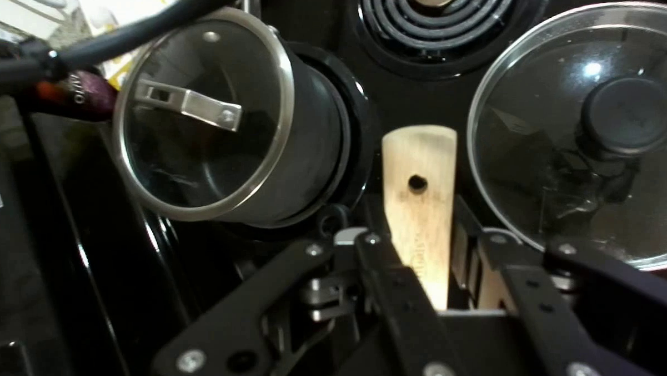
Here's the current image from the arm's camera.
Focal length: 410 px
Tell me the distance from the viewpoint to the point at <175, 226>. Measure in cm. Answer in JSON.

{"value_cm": 48.2}

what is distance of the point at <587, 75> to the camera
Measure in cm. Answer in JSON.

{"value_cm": 33.1}

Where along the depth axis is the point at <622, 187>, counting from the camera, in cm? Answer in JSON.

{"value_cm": 30.7}

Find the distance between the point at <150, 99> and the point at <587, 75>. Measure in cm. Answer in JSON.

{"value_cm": 34.3}

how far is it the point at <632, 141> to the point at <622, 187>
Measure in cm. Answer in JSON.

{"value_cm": 6.4}

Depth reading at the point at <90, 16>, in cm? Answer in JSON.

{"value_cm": 59.2}

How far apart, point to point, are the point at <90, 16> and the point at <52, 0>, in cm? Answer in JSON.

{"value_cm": 14.5}

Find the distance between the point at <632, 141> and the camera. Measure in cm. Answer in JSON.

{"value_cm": 25.9}

